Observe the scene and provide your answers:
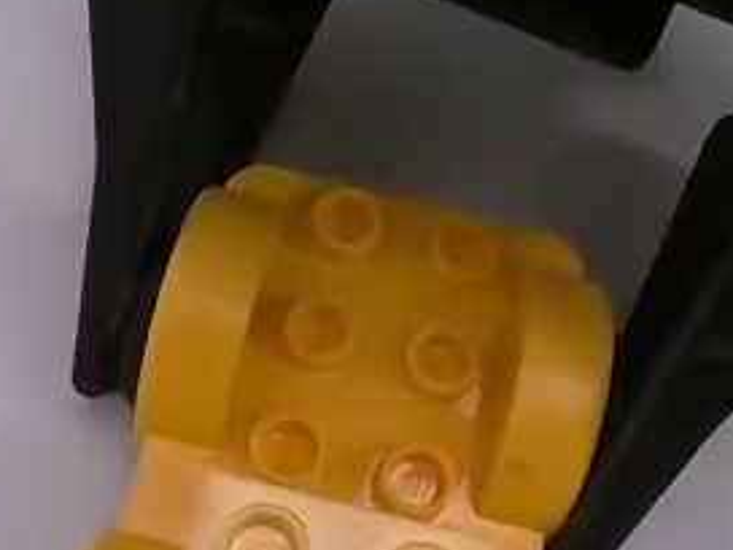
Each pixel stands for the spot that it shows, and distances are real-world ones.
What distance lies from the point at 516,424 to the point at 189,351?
0.132 feet

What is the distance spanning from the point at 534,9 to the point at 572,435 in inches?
2.41

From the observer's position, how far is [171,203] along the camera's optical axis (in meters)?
0.14

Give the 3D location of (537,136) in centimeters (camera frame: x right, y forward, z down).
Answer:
(2.8, 17.8, -2.3)

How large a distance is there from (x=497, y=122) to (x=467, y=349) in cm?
5.6

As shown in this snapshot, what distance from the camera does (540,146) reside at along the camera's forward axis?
7.00 inches

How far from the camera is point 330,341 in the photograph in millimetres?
134

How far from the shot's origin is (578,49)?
0.16m

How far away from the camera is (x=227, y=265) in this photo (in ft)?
0.42

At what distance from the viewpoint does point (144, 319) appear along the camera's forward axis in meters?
0.14

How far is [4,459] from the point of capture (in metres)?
0.14

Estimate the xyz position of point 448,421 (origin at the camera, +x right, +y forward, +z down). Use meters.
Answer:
(0.010, 0.133, 0.019)

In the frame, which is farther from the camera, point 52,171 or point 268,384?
point 52,171

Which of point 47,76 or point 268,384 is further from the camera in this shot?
point 47,76

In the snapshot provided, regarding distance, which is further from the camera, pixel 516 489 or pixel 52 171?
pixel 52 171

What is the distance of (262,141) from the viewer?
0.17 metres

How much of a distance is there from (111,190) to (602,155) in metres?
0.09

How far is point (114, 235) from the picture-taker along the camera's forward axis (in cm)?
13.4

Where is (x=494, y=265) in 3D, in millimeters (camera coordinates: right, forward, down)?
(17, 140, -1)

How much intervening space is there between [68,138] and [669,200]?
0.10 metres

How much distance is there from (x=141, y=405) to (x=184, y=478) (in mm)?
11
